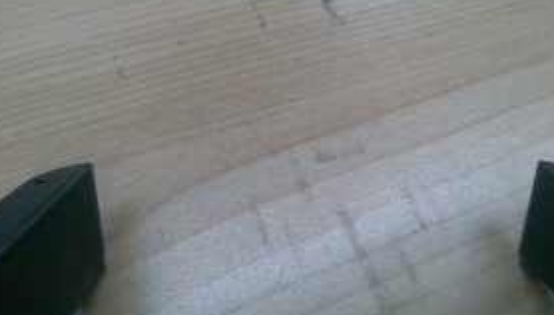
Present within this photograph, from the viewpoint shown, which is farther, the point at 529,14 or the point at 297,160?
the point at 529,14

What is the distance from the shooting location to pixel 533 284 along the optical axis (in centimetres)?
9.6

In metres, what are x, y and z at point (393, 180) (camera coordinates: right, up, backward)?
(0.028, -0.006, -0.106)

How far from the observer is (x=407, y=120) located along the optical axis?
11.3 centimetres

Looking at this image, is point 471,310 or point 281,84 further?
point 281,84

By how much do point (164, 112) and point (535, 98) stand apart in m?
0.10

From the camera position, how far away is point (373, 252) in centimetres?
9.8

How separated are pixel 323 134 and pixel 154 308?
0.06 meters

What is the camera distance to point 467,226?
0.332ft

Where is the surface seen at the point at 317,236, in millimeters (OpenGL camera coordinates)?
(9, -18, -100)

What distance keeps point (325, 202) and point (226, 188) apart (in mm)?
24

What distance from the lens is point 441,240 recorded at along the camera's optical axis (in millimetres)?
100

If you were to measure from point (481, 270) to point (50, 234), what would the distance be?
0.09 metres

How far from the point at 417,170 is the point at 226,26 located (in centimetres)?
6.7

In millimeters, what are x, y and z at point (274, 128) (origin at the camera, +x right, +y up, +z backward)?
(-1, 7, -112)

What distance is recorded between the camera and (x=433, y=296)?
9.4 centimetres

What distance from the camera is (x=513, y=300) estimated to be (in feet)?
0.31

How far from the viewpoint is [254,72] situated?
11.9 centimetres

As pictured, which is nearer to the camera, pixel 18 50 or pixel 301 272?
pixel 301 272

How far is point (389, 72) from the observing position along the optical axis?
0.393ft

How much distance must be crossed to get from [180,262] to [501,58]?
10.2 cm
